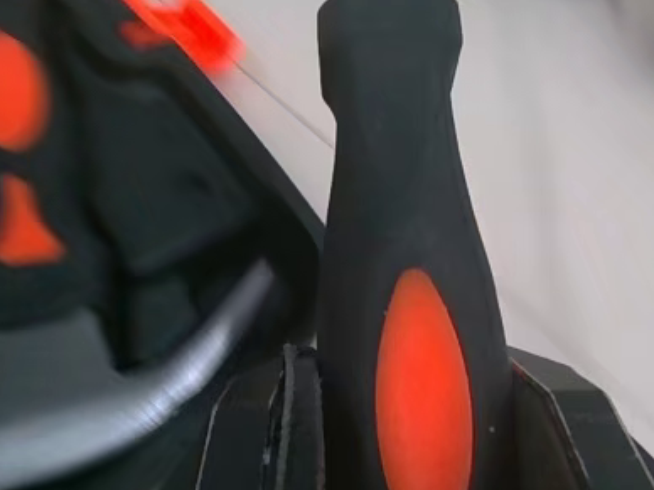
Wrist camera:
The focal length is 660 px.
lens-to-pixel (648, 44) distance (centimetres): 30.3
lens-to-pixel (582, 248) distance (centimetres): 22.3
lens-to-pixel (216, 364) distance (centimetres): 15.2
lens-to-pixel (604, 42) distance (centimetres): 29.8
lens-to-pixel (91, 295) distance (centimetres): 15.3
